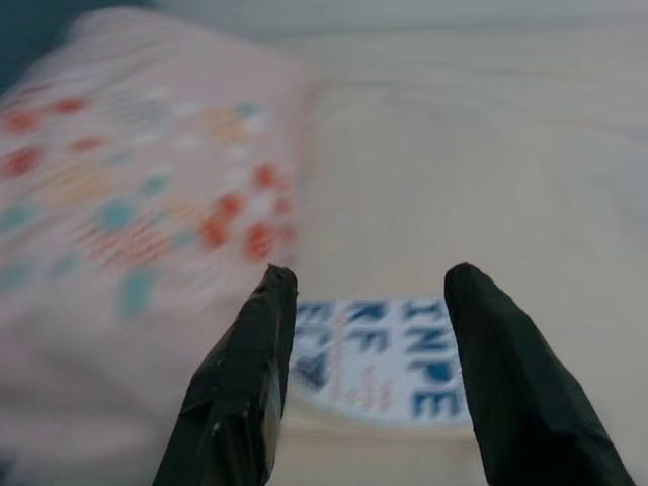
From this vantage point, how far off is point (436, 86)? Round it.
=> Approximately 31 in.
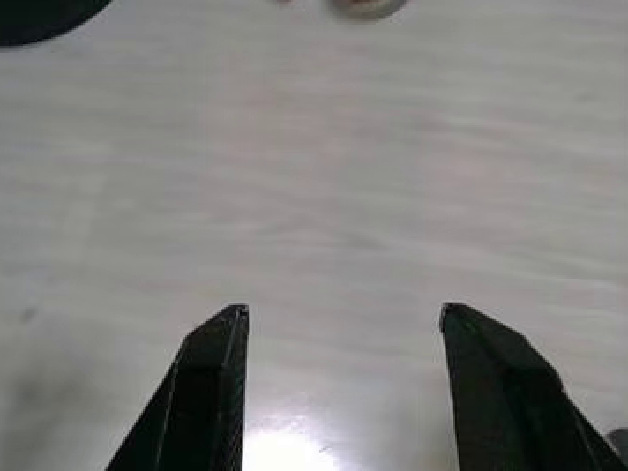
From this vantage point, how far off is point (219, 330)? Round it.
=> Approximately 4 in.
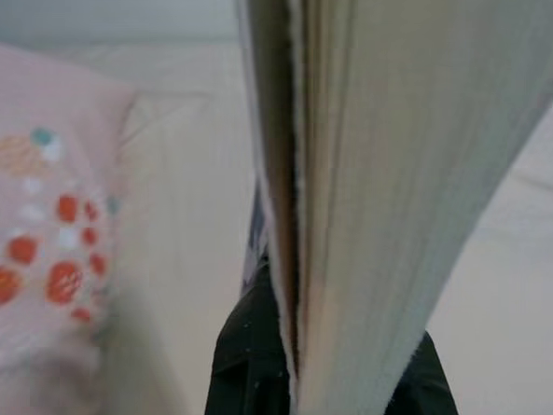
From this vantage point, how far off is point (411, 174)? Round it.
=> Approximately 2 in.
